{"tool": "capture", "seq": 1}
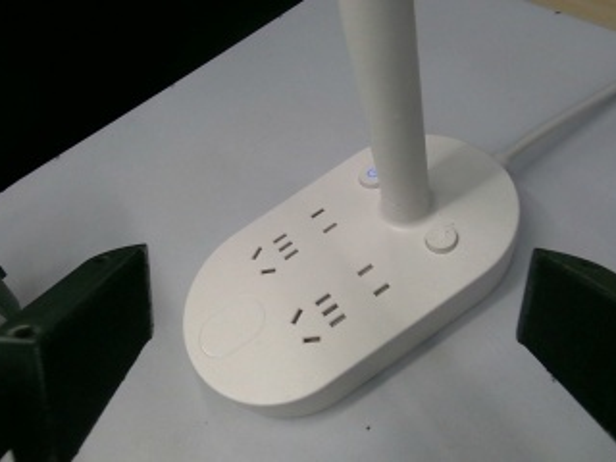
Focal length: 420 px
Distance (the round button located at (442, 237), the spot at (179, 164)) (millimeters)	218
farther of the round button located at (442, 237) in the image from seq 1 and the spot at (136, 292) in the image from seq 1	round button located at (442, 237) in the image from seq 1
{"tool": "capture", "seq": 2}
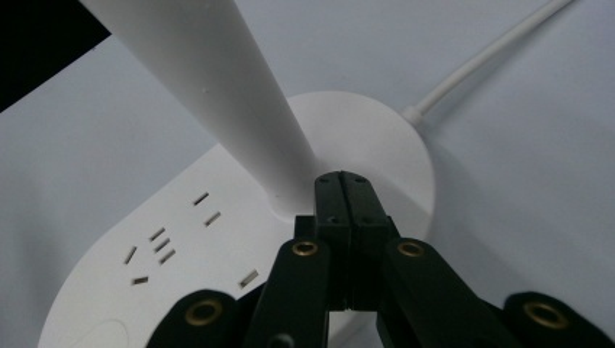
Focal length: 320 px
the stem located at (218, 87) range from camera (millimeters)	64
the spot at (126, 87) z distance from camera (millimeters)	250
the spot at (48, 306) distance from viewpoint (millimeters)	174
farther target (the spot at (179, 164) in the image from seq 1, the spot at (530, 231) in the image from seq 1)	spot at (179, 164) in the image from seq 1
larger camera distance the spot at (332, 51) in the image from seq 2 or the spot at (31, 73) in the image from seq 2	spot at (31, 73) in the image from seq 2
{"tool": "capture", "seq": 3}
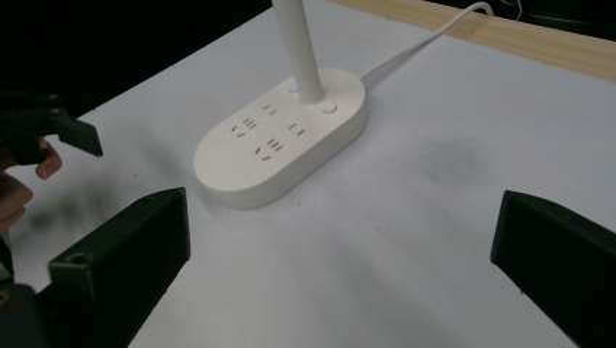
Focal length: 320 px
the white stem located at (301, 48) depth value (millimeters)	254
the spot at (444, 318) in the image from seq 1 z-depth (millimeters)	191
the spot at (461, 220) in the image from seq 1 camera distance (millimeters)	198
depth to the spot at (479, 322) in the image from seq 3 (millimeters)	185
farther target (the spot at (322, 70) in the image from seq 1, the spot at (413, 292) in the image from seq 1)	spot at (322, 70) in the image from seq 1
